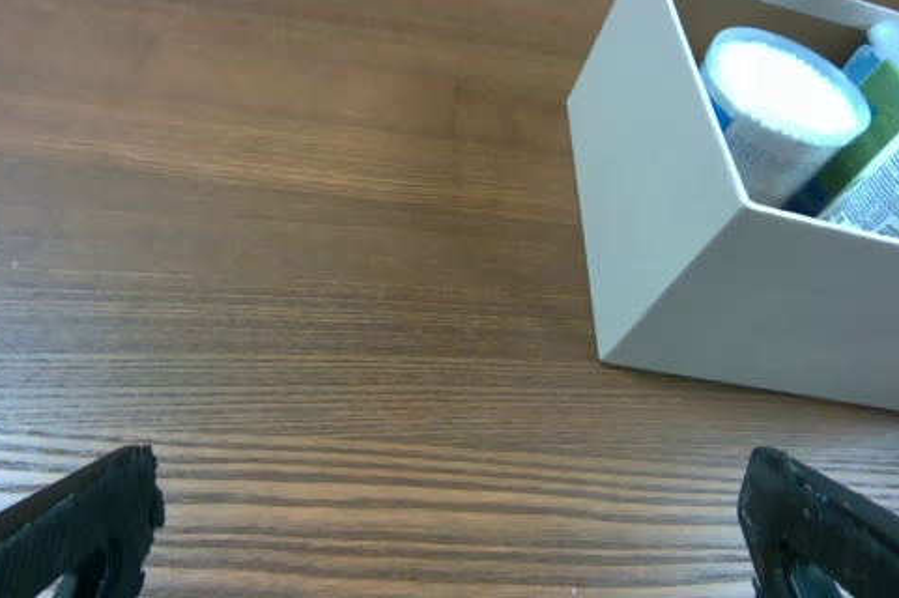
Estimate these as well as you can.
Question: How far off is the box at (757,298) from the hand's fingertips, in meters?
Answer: approx 0.164 m

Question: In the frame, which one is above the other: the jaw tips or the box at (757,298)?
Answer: the box at (757,298)

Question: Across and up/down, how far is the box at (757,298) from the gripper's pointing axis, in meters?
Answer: 0.109 m to the right and 0.034 m down

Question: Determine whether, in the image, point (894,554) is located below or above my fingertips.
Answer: below

